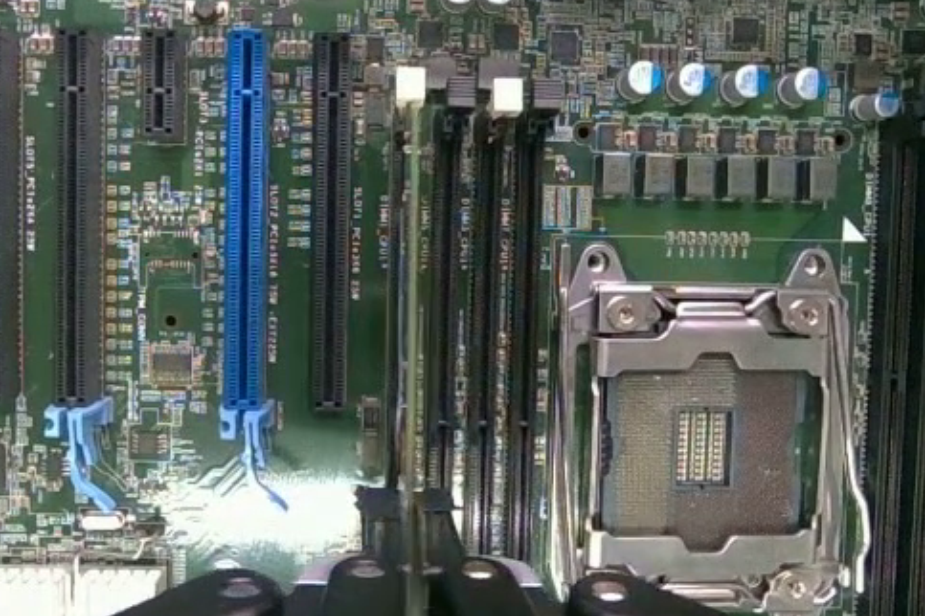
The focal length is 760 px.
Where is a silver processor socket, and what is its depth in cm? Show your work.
Pixel: (703, 423)
Edges: (552, 437), (853, 446)
Size in pixels = √((853 − 552)² + (446 − 437)²) = 301 px
Physical size ≈ 7.7 cm
Distance from the camera = focal length × physical size ÷ size in pixels = 760 × 7.7 ÷ 301 = 19.4 cm
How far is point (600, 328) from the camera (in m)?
0.186
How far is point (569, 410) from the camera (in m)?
0.190
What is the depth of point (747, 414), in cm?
19.1
